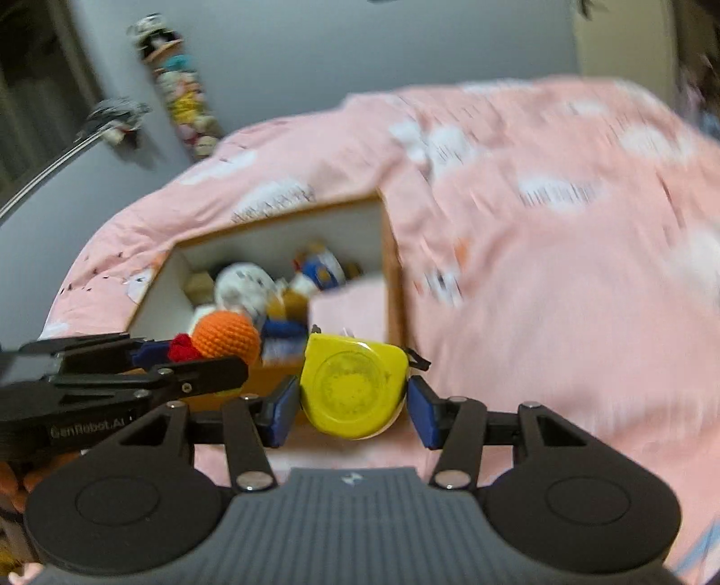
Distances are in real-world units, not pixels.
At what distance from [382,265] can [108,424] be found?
380 millimetres

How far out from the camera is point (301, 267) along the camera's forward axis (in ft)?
1.326

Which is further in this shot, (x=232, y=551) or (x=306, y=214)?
(x=306, y=214)

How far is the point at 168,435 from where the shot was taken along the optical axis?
0.069 meters

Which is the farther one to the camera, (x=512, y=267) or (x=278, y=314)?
(x=278, y=314)

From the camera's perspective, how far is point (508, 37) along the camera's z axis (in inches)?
49.47

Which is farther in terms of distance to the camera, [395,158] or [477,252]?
[395,158]

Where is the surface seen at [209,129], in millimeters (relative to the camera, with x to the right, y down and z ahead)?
(-938, -1107, 1812)

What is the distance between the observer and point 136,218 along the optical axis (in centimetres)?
58.7

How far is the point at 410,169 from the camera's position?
51.6 centimetres

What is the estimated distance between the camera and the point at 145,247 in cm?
57.1

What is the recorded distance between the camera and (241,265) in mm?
405

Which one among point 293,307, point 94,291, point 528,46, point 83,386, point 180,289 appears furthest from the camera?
point 528,46

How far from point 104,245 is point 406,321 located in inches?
24.90

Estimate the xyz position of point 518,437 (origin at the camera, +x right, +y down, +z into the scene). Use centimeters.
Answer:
(4.4, 3.6, 7.8)

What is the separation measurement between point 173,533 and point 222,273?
16.77 inches

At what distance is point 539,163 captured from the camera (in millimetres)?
484

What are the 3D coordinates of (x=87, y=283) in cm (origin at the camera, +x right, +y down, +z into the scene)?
(-53.7, -3.7, 51.6)

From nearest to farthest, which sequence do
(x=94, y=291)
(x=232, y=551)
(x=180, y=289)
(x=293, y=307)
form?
(x=232, y=551)
(x=293, y=307)
(x=180, y=289)
(x=94, y=291)

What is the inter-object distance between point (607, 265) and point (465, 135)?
495mm

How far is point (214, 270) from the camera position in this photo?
1.434ft

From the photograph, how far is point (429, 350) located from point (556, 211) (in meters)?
0.282

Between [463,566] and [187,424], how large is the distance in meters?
0.074
